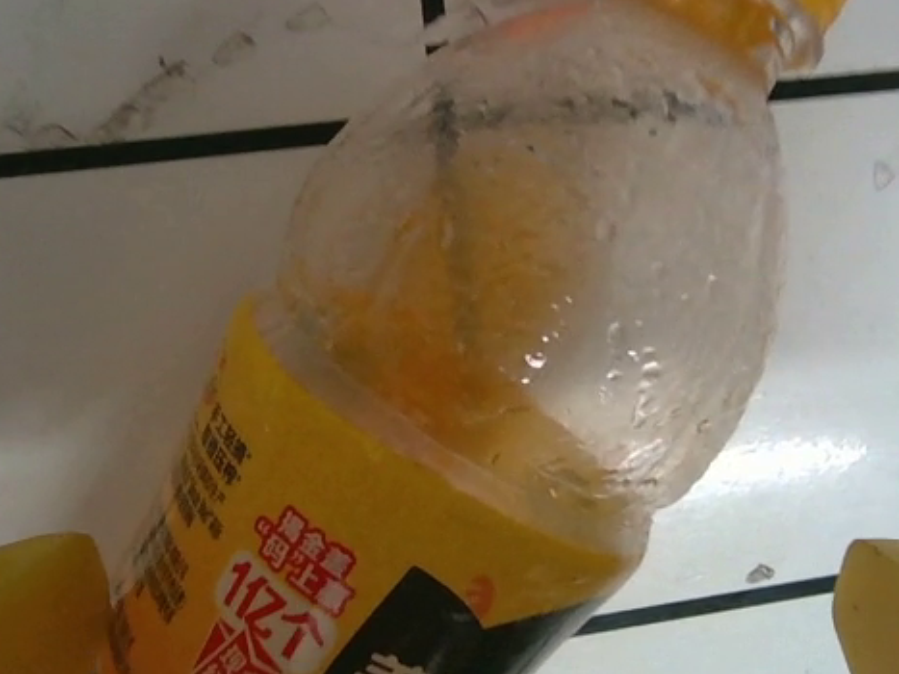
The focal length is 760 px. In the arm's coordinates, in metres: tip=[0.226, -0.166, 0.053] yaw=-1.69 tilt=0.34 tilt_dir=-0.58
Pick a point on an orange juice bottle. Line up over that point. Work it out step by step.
Orange juice bottle: at (505, 349)
Spot straight below the gripper: (471, 574)
Error right in the image: about 0.003 m
Error up in the image: about 0.030 m
Image right, in the arm's axes = (cos(yaw), sin(yaw)) = (cos(-1.69), sin(-1.69)) = (-0.119, -0.993)
Image up, in the arm's axes = (-sin(yaw), cos(yaw)) = (0.993, -0.119)
Move = error right * image right + error up * image up = 0.003 * (-0.119, -0.993) + 0.030 * (0.993, -0.119) = (0.029, -0.007) m
Target = tip + move = (0.226, -0.166) + (0.029, -0.007) = (0.255, -0.173) m
Distance to move = sqrt(0.029^2 + (-0.007)^2) = 0.030 m
Already lined up (within 0.02 m)? 0.030 >= 0.02, so no
